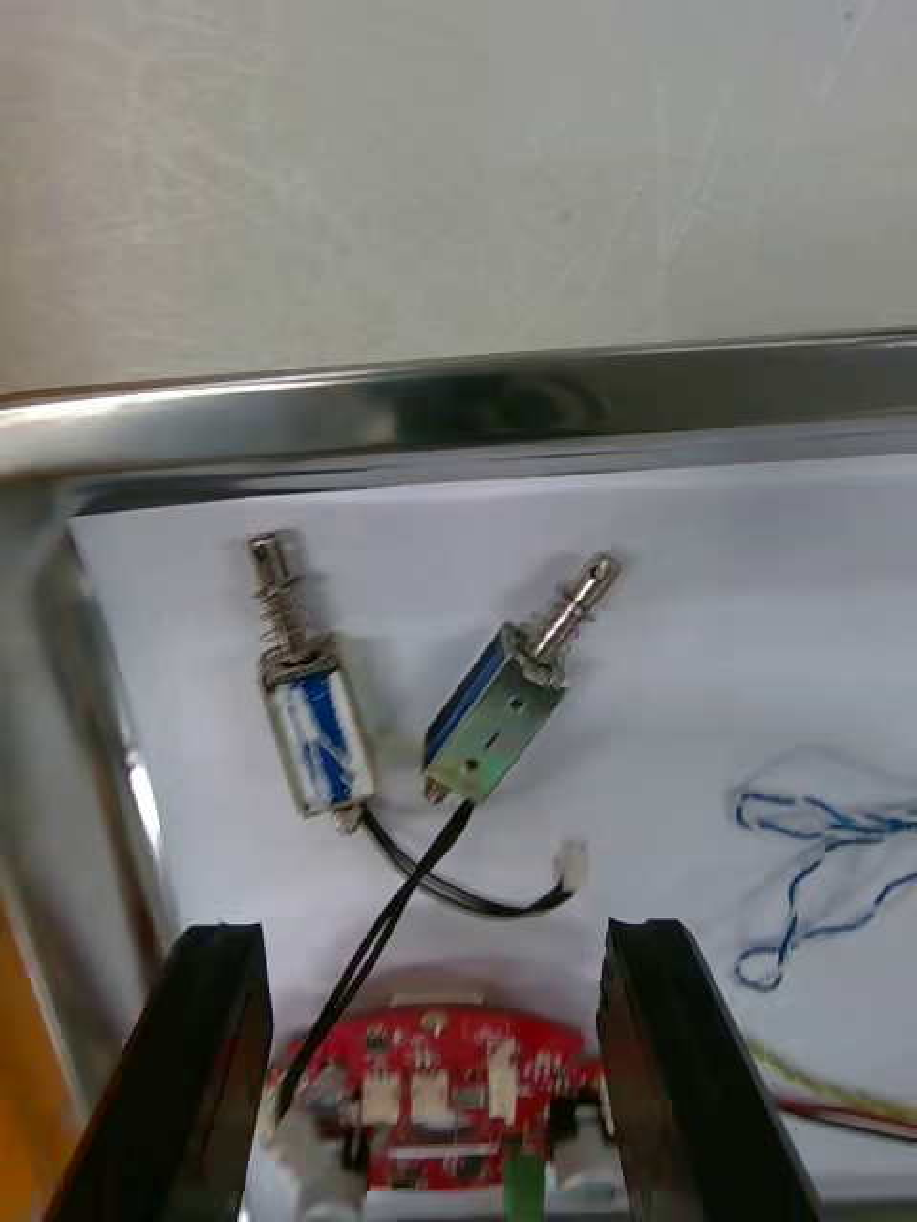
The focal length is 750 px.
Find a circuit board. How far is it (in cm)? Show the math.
Location: (428, 1096)
Opposite edges: (298, 1096), (556, 1096)
Size in the image = 556 − 298 = 258 px
Real size ≈ 6.1 cm
Depth = focal length × real size / size in the image = 750 × 6.1 / 258 = 17.7 cm
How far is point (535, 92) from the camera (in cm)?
11.7
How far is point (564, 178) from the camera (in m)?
0.121
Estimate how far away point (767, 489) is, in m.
0.136
